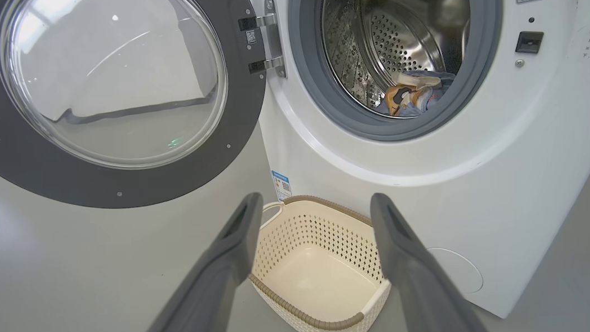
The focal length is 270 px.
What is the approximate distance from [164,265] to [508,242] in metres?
0.712

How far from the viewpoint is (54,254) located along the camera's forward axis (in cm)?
77.1

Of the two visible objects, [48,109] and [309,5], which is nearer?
[48,109]

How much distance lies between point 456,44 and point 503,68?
0.362m

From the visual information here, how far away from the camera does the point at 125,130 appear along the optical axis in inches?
16.35

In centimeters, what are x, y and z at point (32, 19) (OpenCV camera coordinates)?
(-31.0, -17.2, 31.0)

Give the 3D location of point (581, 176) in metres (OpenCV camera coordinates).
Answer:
(0.305, 0.012, 0.265)

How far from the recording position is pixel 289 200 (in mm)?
601

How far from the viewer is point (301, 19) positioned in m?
0.451

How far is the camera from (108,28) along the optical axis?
352 millimetres

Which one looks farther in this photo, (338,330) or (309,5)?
(309,5)

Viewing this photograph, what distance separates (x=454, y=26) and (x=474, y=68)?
359 millimetres

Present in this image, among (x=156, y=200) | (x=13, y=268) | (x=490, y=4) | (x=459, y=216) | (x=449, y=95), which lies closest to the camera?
(x=490, y=4)

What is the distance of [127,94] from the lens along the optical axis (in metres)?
0.393

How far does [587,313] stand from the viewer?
42.8cm

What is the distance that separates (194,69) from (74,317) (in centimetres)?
60.0

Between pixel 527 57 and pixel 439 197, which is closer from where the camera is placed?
pixel 527 57

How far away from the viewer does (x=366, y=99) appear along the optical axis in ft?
1.919

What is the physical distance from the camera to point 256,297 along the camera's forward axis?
22.65 inches

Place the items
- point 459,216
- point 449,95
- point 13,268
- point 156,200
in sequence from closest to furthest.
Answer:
point 449,95
point 459,216
point 156,200
point 13,268

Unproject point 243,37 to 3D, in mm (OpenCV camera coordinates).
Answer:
(-87, -219, 459)

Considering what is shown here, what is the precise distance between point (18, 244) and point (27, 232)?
57 mm

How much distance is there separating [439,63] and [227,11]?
0.490 m
